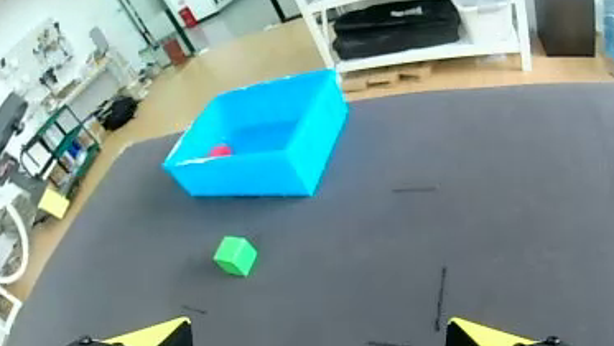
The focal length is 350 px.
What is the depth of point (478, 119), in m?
0.39
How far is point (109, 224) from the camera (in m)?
0.56
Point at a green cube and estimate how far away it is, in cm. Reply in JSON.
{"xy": [232, 254], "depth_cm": 35.3}
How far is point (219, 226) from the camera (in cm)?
43.8
